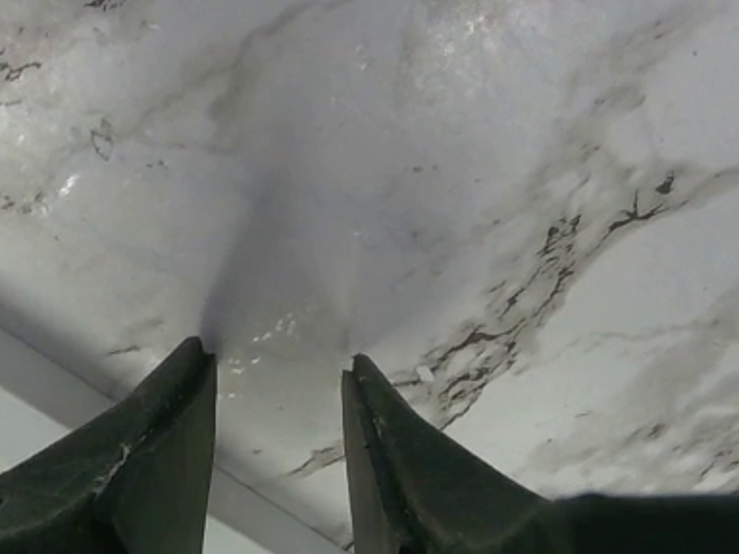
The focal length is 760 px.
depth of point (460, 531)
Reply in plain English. The range from the camera to point (460, 531) is 6.7 cm.
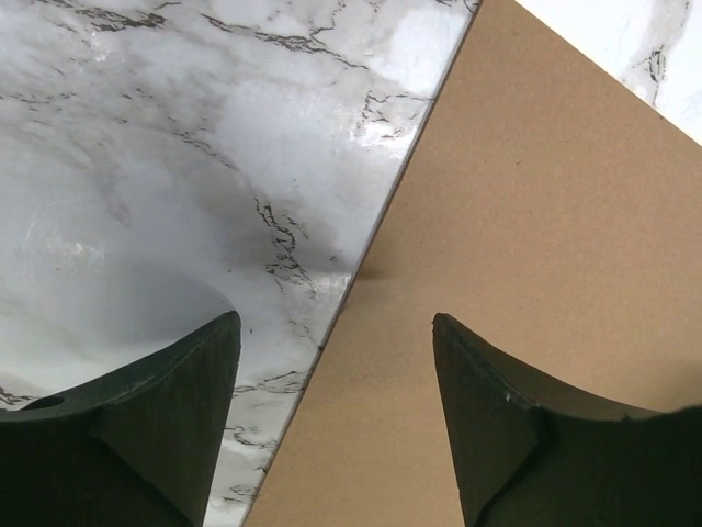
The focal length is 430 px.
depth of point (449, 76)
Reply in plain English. The range from the camera to point (449, 76) is 14.0 cm.
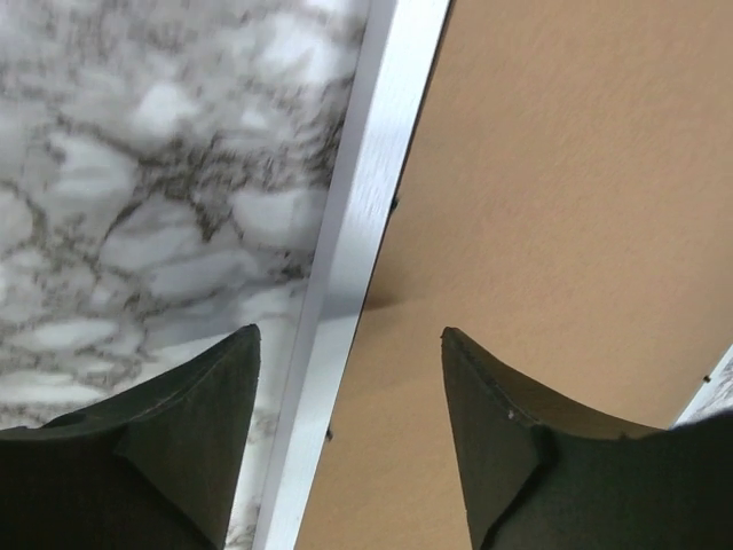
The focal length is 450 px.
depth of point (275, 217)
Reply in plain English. The range from the camera to point (275, 217) is 14.2 cm.
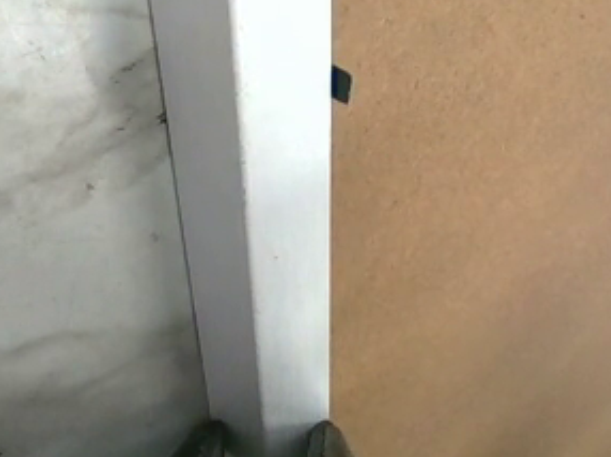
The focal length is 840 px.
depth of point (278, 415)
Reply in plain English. The range from the camera to point (278, 415) is 13.6 cm.
